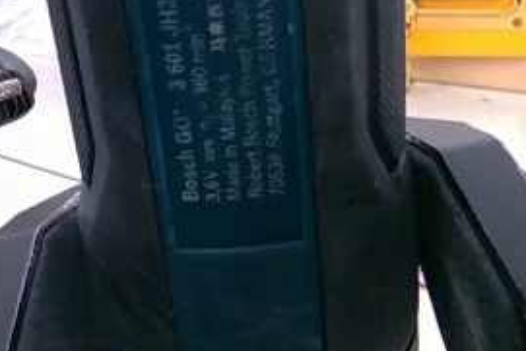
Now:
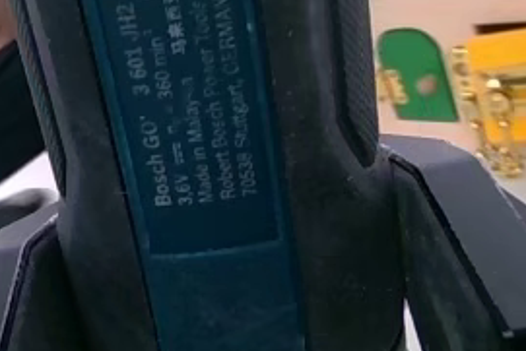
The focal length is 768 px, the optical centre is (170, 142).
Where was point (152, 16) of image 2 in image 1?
moved
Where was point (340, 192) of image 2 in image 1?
on the gripper
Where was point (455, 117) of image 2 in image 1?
hidden
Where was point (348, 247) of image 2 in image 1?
on the gripper
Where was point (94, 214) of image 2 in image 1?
on the gripper
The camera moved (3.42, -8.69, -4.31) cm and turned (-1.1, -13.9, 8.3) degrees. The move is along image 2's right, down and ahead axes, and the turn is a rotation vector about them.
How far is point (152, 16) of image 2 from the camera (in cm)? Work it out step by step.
Match in image 1: it moved, so can't triangulate
Depth by eye ≈ 6.5 cm
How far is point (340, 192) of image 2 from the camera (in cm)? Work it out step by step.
Match in image 1: it moves with the camera, so can't triangulate
Depth by eye ≈ 7.2 cm
